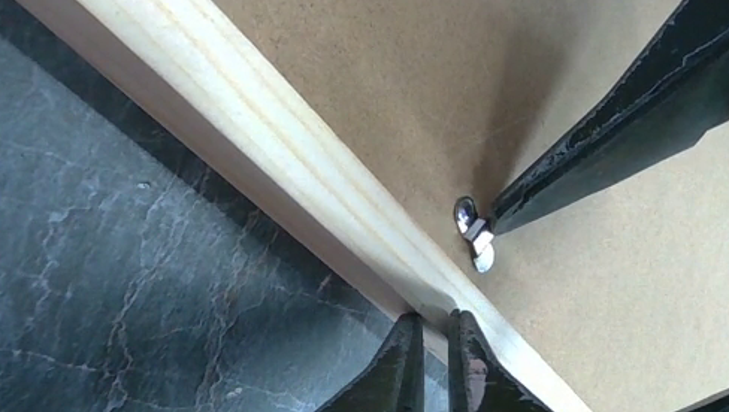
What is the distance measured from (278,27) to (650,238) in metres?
0.169

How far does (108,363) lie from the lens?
0.117m

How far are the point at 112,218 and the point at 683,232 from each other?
21.5cm

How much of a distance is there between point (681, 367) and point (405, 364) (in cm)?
21.1

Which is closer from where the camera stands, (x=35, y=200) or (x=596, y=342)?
(x=35, y=200)

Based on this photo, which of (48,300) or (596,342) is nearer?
(48,300)

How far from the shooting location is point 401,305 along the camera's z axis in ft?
0.455

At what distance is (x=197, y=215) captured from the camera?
12.4cm

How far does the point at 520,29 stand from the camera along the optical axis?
0.529 feet

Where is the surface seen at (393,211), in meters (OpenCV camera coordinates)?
(0.006, 0.001, 0.129)

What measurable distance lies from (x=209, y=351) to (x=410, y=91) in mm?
67

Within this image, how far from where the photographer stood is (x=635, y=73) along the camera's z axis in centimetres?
13.2

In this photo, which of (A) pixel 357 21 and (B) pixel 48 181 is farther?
(A) pixel 357 21

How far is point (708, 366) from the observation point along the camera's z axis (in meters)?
0.286

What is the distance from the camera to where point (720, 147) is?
259mm

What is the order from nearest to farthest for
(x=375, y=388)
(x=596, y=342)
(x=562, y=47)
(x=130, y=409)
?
(x=375, y=388) → (x=130, y=409) → (x=562, y=47) → (x=596, y=342)

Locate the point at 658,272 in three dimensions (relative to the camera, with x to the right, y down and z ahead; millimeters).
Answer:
(113, 25, 236)

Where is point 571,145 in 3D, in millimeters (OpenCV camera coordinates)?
(47, -14, 142)

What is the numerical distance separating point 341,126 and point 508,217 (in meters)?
0.051

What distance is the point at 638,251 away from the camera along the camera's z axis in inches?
8.77

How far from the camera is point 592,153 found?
14.1cm

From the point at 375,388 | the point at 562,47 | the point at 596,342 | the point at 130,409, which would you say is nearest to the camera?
the point at 375,388
